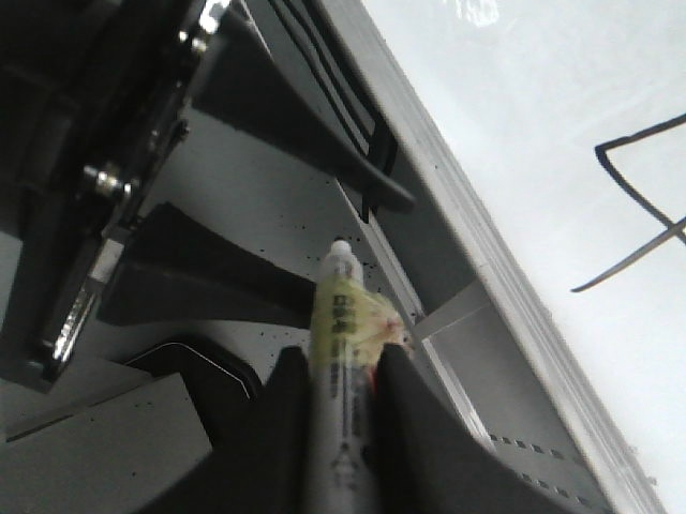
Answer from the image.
nearer to lens (the spot at column 554, row 256 / the spot at column 404, row 412) - The spot at column 404, row 412
measured distance the spot at column 634, row 144 to the spot at column 404, row 412 - 17.5 cm
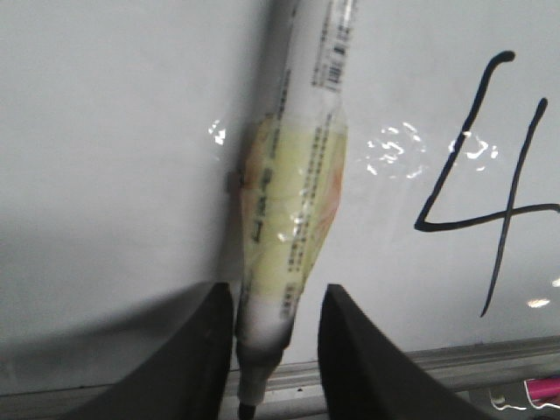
nearer to lens (the spot at column 179, row 306 / the spot at column 258, row 31) - The spot at column 258, row 31
measured distance the spot at column 258, row 31 to the spot at column 318, row 282 - 8.4 cm
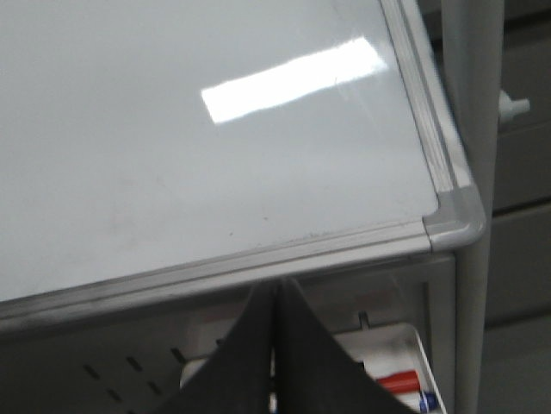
nearer to lens (the spot at column 204, row 124 / the spot at column 377, row 308) - The spot at column 204, row 124
measured distance the spot at column 3, row 92 to the spot at column 5, row 41 - 3.6 cm
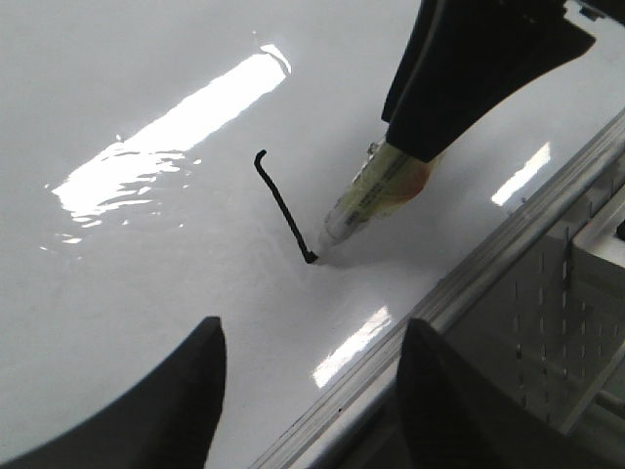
nearer to lens (the spot at column 273, row 140 / the spot at column 166, row 317) - The spot at column 166, row 317
measured distance the spot at column 54, row 351 to the spot at column 273, row 140 - 14.4 cm
